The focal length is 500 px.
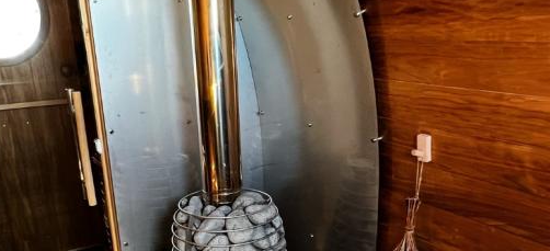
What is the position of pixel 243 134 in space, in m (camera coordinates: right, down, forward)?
(-0.15, 0.04, 2.31)

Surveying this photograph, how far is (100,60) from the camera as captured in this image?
6.60ft

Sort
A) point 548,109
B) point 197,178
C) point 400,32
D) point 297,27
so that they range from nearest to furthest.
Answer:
1. point 548,109
2. point 400,32
3. point 297,27
4. point 197,178

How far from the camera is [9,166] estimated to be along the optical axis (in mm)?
2922

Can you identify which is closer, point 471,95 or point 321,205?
point 471,95

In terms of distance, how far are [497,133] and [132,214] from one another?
1.51 meters

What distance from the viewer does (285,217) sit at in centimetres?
227

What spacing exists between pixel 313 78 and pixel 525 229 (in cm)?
89

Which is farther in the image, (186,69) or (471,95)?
(186,69)

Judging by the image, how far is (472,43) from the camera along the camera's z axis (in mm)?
1423

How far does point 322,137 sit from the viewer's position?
6.49 ft

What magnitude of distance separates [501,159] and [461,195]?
185 mm

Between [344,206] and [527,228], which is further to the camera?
[344,206]

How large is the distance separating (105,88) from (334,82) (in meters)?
0.93

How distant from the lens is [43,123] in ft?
9.71

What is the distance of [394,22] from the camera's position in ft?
5.31

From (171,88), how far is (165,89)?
24mm

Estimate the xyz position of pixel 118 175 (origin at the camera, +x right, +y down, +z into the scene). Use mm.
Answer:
(-670, 216, 2131)

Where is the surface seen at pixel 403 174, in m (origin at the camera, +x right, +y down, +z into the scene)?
(0.44, 0.17, 1.73)

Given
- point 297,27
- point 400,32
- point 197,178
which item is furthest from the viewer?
point 197,178

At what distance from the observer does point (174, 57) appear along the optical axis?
6.99 ft

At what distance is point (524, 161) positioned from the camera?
54.0 inches

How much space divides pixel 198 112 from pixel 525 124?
3.61ft
